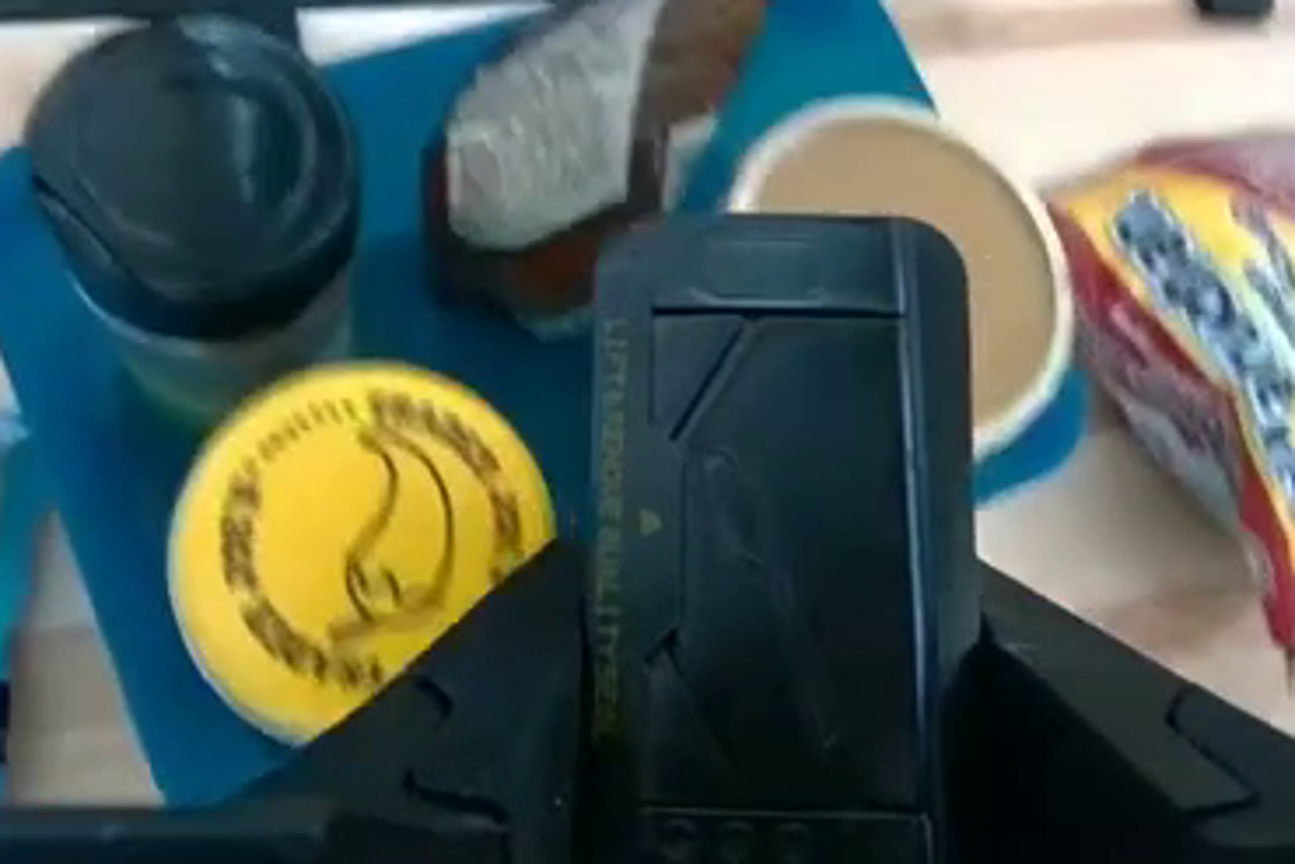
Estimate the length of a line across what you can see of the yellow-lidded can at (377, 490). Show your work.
Actual size ~ 4.7 cm
Edge pixels: (191, 652), (482, 400)
Apparent size = sqrt((482 - 191)**2 + (652 - 400)**2) = 385 px
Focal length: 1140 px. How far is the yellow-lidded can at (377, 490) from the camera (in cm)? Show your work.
Depth = focal length * actual size / apparent size = 1140 * 4.7 / 385 = 13.9 cm
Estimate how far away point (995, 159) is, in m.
0.183
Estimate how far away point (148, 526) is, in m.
0.176
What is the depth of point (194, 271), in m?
0.151
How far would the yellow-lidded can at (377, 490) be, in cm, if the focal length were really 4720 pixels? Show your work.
Depth = focal length * actual size / apparent size = 4720 * 4.7 / 385 = 57.6 cm
